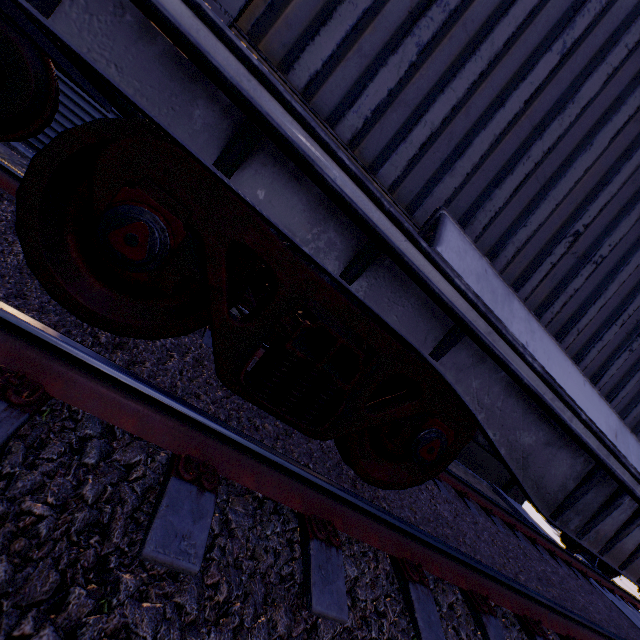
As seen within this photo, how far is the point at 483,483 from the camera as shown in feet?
30.1

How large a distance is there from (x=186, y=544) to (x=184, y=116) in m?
1.59

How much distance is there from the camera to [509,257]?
72.8 inches

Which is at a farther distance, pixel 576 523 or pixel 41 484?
pixel 576 523

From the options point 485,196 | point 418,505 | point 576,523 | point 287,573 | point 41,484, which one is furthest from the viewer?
point 418,505

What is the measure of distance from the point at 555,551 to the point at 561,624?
4.74 metres

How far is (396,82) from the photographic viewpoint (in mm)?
1438

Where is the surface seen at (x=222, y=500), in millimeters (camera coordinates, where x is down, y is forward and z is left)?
(837, 1484, 452)

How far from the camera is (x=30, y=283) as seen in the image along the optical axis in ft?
6.12

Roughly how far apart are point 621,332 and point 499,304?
1.35 m

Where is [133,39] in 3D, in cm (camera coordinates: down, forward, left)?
(-97, 111, 64)

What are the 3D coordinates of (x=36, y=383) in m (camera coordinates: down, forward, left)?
(0.24, 1.20, 1.06)

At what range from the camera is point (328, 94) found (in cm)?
141

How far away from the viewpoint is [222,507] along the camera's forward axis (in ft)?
4.78

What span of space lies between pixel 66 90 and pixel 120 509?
659 centimetres

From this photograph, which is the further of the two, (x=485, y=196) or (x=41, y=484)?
(x=485, y=196)

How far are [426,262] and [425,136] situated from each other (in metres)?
0.62

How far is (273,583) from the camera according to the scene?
1346mm

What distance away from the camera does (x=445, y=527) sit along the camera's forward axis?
328cm

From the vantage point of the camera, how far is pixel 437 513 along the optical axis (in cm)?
351

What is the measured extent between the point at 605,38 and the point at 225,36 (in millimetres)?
1989

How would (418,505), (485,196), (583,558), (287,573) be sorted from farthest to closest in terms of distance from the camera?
(583,558), (418,505), (485,196), (287,573)

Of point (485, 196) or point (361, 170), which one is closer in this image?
point (361, 170)
